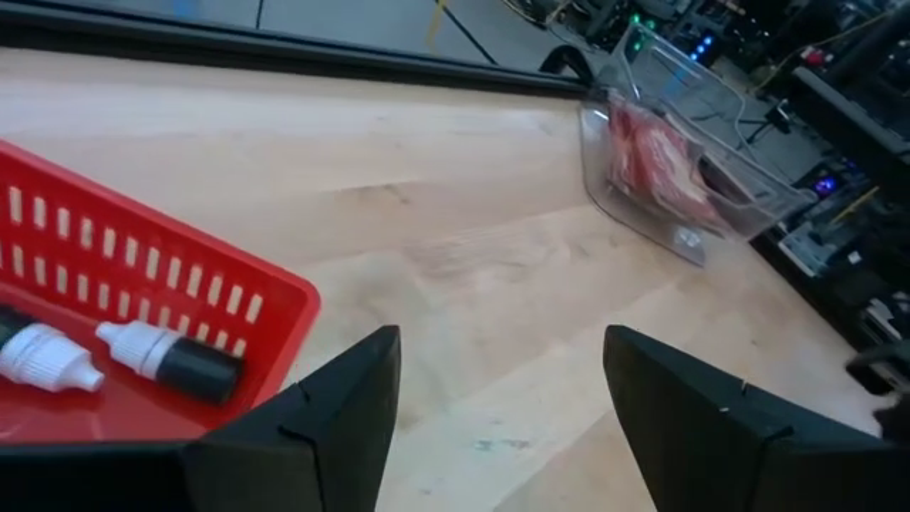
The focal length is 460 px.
The distance separating the red basket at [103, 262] from the fingertips is 13.7 centimetres.
The distance separating the white cap at [46, 361] from the fingertips is 14.0 centimetres.
